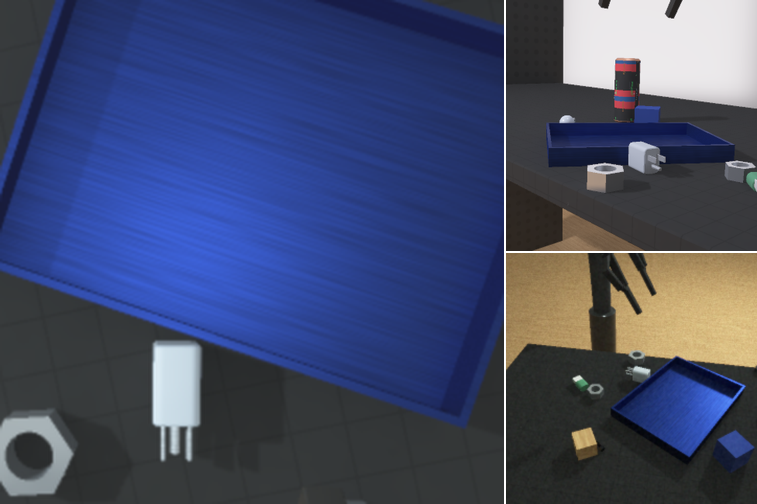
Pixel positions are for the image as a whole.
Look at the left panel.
Is it more than 0.23m from the camera to the nut at (19, 472)?
yes
What is the distance between the charger at (176, 388) and the nut at (19, 472), measured point to point? Report lengths in metres. Answer in a sentence.
As the crow flies, the charger at (176, 388) to the nut at (19, 472) is 0.094m.
Which of the two, the charger at (176, 388) or point (462, 435), is further from the camera? Answer in a sentence.
In terms of distance to the camera, between the charger at (176, 388) and point (462, 435) the larger belongs to point (462, 435).
Give an estimate of the distance between point (321, 31) and the tray at (284, 162). Report lengths in metres. Answer in a sentence.
In the real scene, point (321, 31) and the tray at (284, 162) are separated by 0.069m, point to point.
Find the real distance, not the image one, between point (221, 50) and point (462, 435). Report lengths in metres. Answer in a sentence.
As the crow flies, point (221, 50) to point (462, 435) is 0.233m.
What is the distance between point (153, 468) and point (288, 262), measured point to point? Report lengths in metres. Answer in a sentence.
The estimated distance from point (288, 262) to point (153, 468) is 0.128m.
From the camera, how far is the tray at (284, 162)? Report lengths in metres. Answer in a sentence.
The tray at (284, 162) is at a depth of 0.342m.
distance camera point (221, 50)
Report lengths in metres. Answer in a sentence.
Point (221, 50) lies at roughly 0.341m from the camera.
